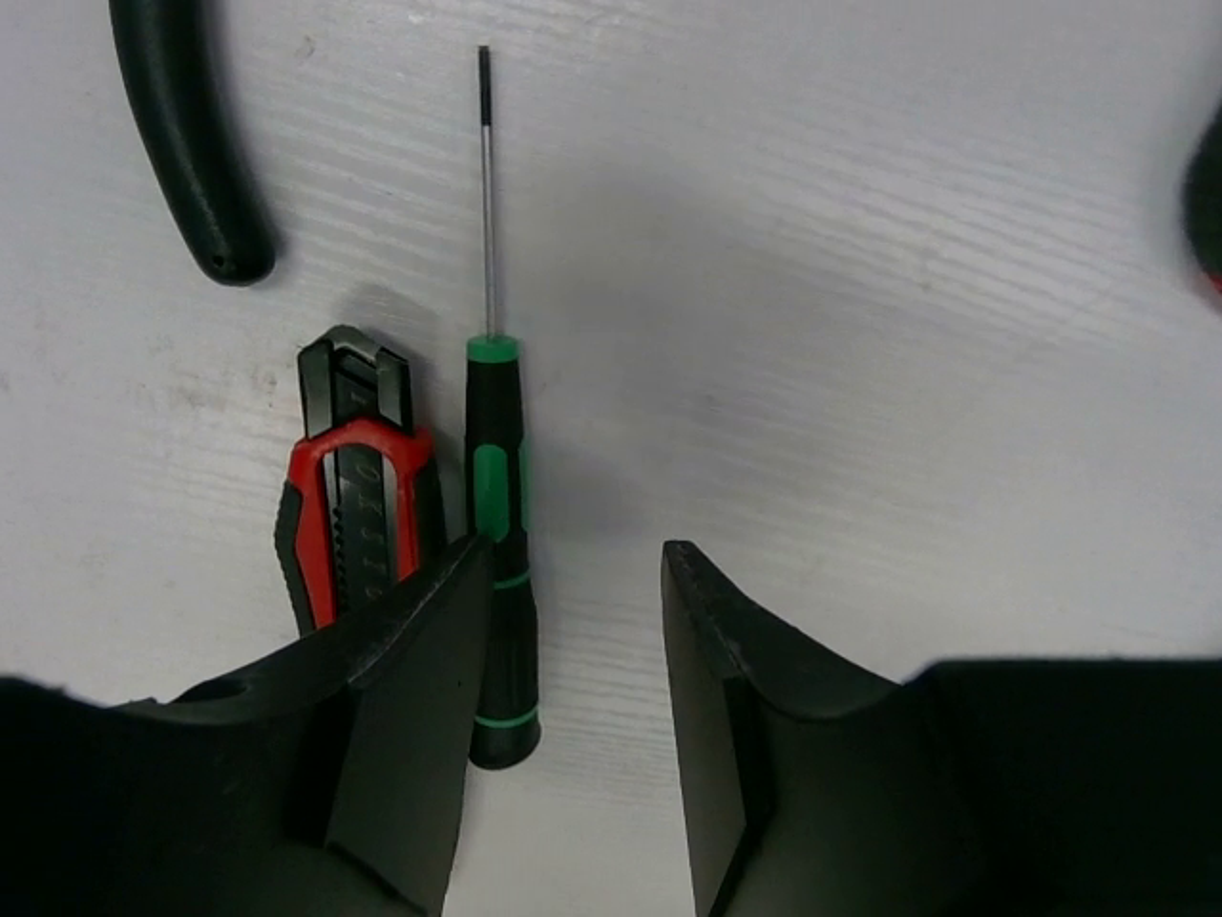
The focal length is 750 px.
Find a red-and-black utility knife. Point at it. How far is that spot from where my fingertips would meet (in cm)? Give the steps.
Where the fingertips would meet: at (575, 555), depth ≈ 14.9 cm
Red-and-black utility knife: at (363, 520), depth ≈ 14.3 cm
Ahead = object depth - fingertip depth = 14.3 - 14.9 = -0.6 cm
Right of the fingertips ≈ -4.0 cm
Down from the fingertips ≈ -0.7 cm
Total distance = √(ahead² + right² + down²) = √((-0.6)² + (-4.0)² + (-0.7)²) = 4.1 cm
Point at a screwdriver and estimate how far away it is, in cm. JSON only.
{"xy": [506, 730], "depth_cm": 16.7}
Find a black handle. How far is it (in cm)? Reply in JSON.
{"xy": [163, 48], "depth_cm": 11.4}
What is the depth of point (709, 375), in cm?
15.1
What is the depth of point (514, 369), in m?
0.14
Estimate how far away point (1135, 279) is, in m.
0.15
